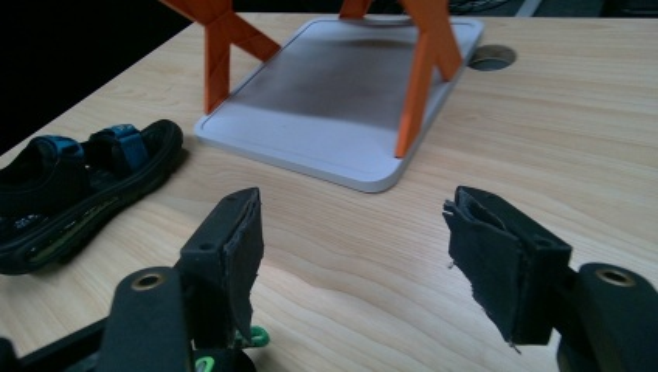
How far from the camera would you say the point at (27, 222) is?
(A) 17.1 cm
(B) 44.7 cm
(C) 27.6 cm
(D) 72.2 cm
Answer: C
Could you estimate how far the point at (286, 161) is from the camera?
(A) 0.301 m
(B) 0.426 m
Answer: A
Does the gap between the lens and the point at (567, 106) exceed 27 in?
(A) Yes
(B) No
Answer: B
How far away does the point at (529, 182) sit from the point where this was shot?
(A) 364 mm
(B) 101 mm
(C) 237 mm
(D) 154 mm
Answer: C
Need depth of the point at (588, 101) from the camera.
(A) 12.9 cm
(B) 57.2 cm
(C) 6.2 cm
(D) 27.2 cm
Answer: D
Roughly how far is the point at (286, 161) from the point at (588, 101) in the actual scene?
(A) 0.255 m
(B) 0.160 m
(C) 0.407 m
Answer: A
